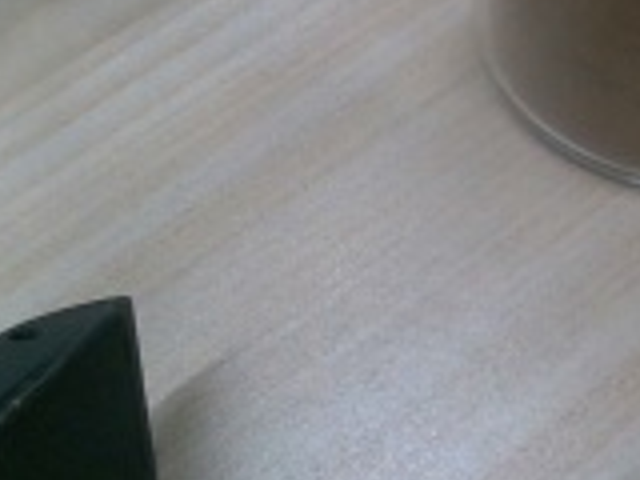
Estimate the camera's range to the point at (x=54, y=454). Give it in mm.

75

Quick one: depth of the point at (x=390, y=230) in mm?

119

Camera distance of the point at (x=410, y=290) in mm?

114

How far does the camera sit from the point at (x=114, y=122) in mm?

135

